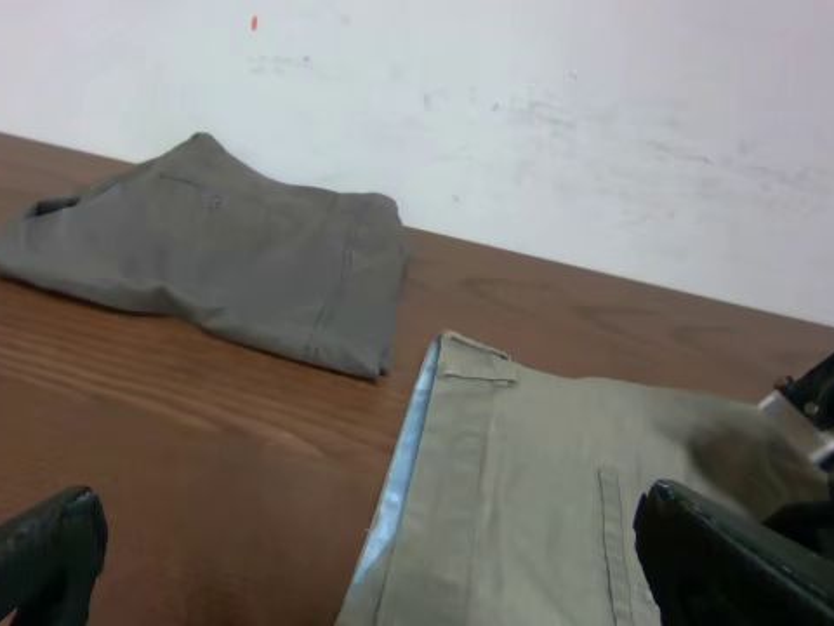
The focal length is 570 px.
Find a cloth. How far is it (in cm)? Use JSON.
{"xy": [501, 541], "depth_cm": 29.4}
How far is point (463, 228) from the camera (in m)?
0.59
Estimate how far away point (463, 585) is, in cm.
26.9
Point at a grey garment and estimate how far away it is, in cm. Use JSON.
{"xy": [216, 246], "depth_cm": 41.7}
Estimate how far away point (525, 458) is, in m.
0.35
